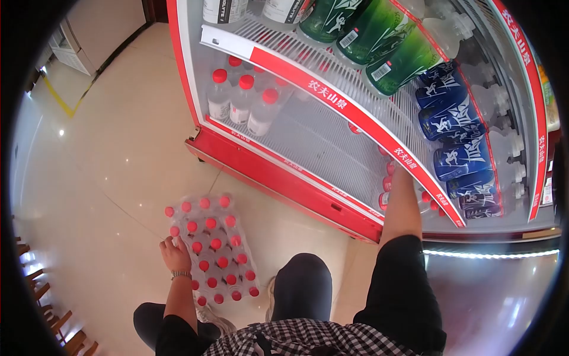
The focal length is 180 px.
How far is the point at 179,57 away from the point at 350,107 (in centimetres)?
31.0

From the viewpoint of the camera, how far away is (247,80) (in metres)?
0.334

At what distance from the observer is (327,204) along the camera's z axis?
65.3cm

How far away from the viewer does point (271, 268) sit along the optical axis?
0.762 m

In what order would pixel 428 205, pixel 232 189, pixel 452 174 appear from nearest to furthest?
pixel 452 174
pixel 428 205
pixel 232 189

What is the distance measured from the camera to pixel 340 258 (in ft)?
2.802

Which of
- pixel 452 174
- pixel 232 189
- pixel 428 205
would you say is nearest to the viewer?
pixel 452 174

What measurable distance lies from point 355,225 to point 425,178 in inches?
16.46

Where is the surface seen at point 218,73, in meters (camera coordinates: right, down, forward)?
(-0.150, -0.232, 0.316)

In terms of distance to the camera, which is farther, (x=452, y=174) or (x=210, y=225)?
(x=210, y=225)

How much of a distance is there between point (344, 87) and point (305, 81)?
26.9cm

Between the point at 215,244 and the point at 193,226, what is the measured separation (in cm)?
8.6

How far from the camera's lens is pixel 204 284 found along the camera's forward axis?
510mm

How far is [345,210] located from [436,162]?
41.9cm

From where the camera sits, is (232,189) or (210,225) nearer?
(210,225)

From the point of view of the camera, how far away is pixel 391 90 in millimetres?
237

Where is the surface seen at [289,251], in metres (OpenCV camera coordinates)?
(-0.001, 0.319, 0.809)

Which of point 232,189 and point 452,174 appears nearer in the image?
point 452,174

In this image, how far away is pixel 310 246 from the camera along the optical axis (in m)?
0.827

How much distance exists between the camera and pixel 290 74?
0.218 metres

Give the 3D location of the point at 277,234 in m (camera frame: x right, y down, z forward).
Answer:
(-0.054, 0.233, 0.808)

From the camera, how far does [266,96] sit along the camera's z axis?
1.139ft

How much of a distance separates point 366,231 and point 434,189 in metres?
0.415
